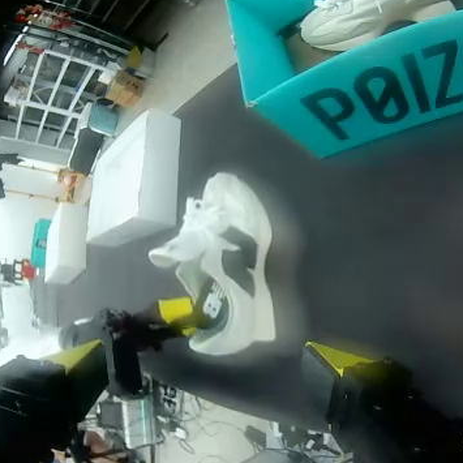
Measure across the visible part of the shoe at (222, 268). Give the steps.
Real span ≈ 23.9 cm
Opposite edges: (191, 199), (256, 341)
Apparent span = √((256 − 191)² + (341 − 199)²) = 156 px
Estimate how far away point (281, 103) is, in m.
0.253
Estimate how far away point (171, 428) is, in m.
1.720
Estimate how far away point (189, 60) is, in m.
2.203
